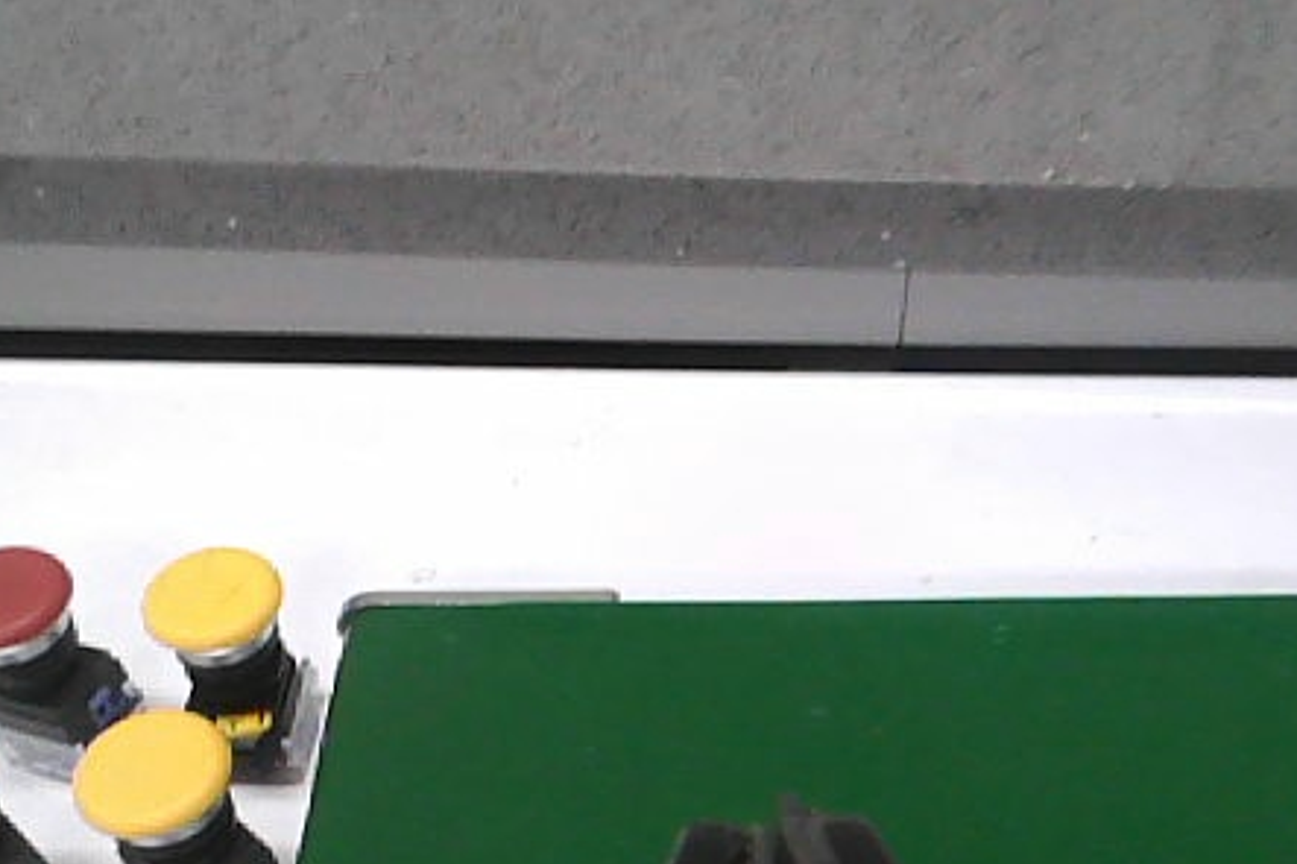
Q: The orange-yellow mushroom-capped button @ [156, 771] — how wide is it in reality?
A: 1.5 in
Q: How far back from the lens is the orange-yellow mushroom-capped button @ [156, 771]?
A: 14.5 in
